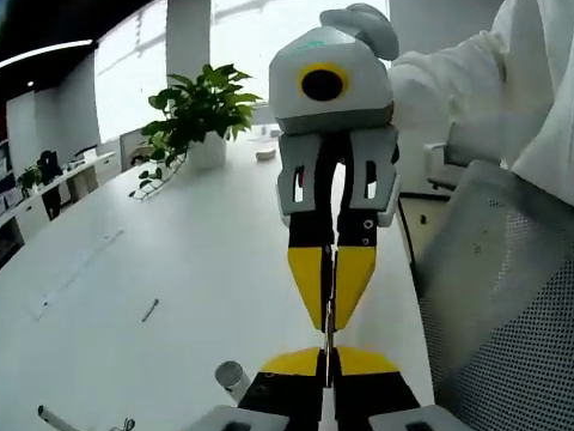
- Say which is more distant from the camera: pixel <172, 401> or pixel <113, 223>.
- Looks like pixel <113, 223>.
- How far away from the viewer does pixel <202, 201> sit (cm)?
- 57.2 cm from the camera.
- Camera-to-pixel <370, 307> range (cm)?
- Pixel <370, 307> sits about 25.1 cm away.
- Tell me the distance between the camera and pixel <411, 333>. Answer in cm.
- Roughly 20.9 cm.
- Ranking pixel <411, 172> and pixel <145, 226> by distance from the camera, which comes out farther?
- Pixel <411, 172> is the farther one.
